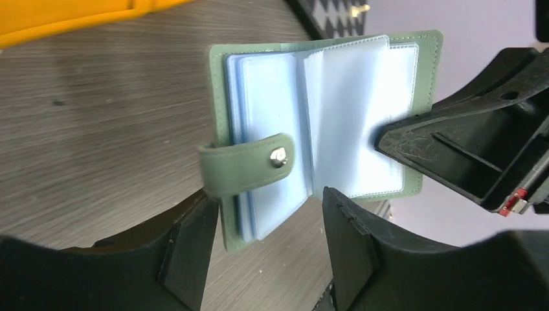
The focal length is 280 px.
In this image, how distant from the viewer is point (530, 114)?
0.163 meters

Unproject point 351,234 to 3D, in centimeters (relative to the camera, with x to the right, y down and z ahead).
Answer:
(2.5, 2.5, 9.0)

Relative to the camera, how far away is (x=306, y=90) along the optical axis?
0.150m

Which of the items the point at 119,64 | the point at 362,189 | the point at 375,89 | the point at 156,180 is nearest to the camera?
the point at 375,89

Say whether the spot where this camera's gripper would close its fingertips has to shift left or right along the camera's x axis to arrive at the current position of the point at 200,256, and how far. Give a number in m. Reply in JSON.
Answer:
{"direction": "left", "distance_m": 0.026}

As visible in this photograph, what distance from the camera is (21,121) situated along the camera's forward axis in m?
0.159

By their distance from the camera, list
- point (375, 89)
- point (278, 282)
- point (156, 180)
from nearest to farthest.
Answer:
point (375, 89) → point (156, 180) → point (278, 282)

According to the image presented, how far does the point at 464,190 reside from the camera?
0.173 meters

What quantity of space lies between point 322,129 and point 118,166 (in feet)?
0.489

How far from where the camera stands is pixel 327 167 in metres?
0.170

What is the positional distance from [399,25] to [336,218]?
67.1cm

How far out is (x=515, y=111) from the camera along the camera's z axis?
165mm

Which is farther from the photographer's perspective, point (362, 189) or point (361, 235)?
point (362, 189)

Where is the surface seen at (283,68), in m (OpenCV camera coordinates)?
(0.005, -0.043, 0.136)

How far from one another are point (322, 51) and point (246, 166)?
79 mm

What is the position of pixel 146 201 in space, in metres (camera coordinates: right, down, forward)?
(-0.101, 0.036, 0.219)

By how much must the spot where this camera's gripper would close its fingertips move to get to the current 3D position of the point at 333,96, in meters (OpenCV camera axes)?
(0.036, -0.052, 0.007)

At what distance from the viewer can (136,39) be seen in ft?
0.712

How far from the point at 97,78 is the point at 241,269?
8.87 inches

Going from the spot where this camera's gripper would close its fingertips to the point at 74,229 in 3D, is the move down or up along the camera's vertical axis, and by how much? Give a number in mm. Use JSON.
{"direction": "down", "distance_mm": 29}

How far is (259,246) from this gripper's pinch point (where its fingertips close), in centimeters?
20.1

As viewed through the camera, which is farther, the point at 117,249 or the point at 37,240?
the point at 37,240

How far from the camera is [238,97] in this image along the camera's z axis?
120mm

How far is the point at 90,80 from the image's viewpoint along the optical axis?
0.621 feet

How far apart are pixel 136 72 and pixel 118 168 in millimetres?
75

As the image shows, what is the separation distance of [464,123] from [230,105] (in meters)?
0.144
